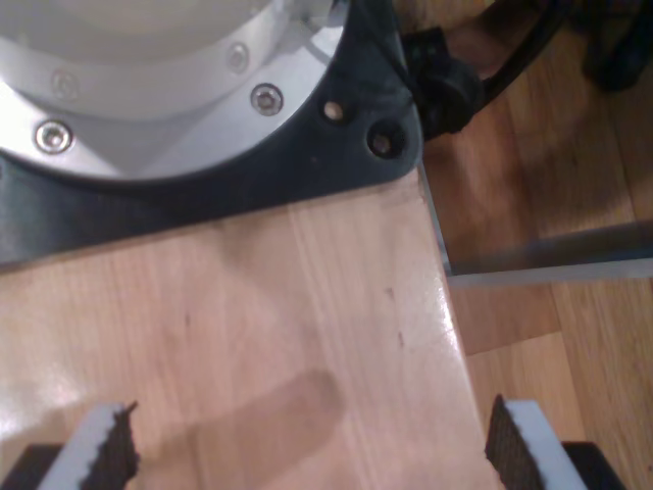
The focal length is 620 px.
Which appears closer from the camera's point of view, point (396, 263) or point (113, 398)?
point (113, 398)

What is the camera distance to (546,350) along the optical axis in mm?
1035

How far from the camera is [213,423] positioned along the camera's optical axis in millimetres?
177

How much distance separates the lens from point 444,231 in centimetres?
104.5

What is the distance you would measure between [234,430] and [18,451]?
5.6cm

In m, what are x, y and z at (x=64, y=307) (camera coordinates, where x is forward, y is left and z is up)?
(0.170, 0.071, -0.016)

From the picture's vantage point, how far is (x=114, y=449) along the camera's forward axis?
0.117m

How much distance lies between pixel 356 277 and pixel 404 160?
0.126ft

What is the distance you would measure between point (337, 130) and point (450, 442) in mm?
101

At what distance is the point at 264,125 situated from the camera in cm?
16.2

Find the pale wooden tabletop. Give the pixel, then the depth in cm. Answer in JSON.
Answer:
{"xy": [265, 337], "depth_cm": 18.2}

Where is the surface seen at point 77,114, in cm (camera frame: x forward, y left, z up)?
(12.3, 4.9, 2.6)

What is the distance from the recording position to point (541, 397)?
1.029m

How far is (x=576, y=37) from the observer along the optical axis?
1118mm

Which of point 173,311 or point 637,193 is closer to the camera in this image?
point 173,311

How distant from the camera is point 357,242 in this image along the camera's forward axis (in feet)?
0.623

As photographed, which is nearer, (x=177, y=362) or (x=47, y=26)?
(x=47, y=26)

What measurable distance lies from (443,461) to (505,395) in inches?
34.73
